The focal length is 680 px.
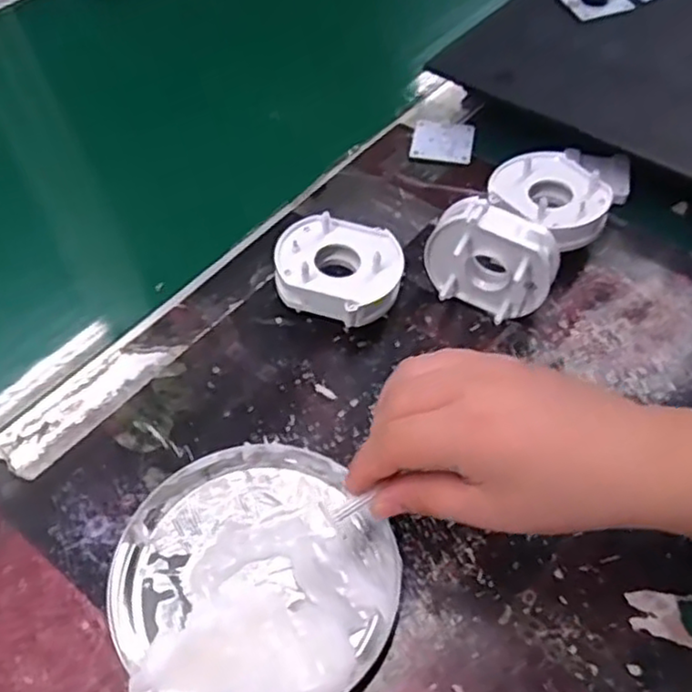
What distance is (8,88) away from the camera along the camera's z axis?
2.451 feet

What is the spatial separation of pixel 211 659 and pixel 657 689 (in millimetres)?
187

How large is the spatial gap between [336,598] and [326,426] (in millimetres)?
95

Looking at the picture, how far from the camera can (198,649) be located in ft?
0.868

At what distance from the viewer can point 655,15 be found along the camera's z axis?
0.531 meters

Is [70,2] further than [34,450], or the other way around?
[70,2]

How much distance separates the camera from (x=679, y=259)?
1.412ft

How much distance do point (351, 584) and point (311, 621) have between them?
1.02 inches

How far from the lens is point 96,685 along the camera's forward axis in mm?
283

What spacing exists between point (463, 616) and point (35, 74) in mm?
720

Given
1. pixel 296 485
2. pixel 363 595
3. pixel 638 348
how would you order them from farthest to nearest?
pixel 638 348
pixel 296 485
pixel 363 595

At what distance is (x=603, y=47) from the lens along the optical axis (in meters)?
0.510

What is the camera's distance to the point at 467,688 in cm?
27.6

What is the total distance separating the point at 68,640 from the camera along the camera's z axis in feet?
0.966

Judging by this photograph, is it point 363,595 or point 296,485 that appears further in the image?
point 296,485

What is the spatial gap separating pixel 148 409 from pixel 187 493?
5.8cm

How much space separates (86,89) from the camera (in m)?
0.790

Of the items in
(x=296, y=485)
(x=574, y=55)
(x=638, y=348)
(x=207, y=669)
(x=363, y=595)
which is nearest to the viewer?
(x=207, y=669)

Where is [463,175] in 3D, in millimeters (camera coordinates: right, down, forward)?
(81, -116, 483)

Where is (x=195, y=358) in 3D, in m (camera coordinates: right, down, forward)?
(-0.086, 0.008, 0.389)

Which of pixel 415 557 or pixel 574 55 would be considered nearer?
pixel 415 557

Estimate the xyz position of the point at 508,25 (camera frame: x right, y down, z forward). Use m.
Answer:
(0.119, -0.232, 0.522)

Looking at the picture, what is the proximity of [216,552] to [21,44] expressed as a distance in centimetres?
63.3
